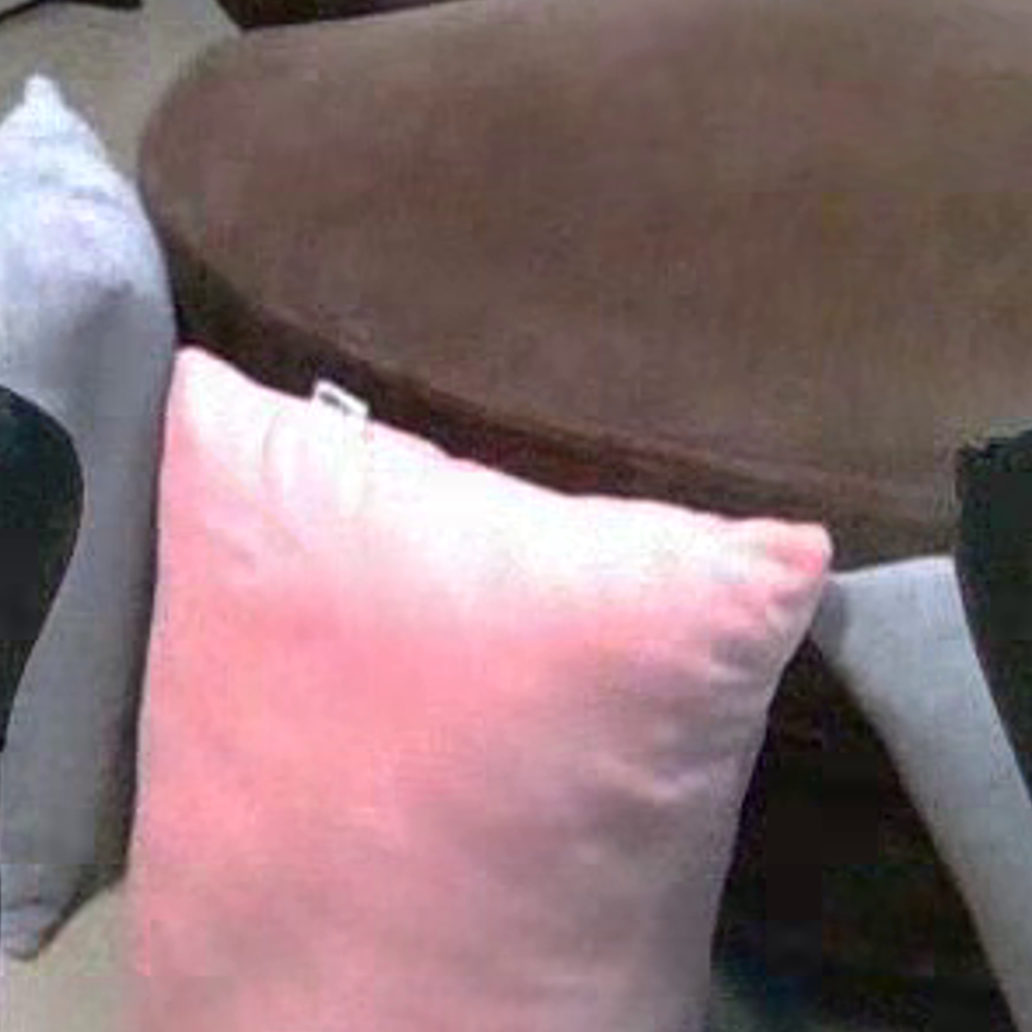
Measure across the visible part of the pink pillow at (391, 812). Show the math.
Real span ≈ 23.5 cm
Edges: (140, 754), (719, 889)
Apparent span = sqrt((719 - 140)^2 + (889 - 754)^2) = 595 px
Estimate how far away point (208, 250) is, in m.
0.676
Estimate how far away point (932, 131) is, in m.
0.602
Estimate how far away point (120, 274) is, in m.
0.642
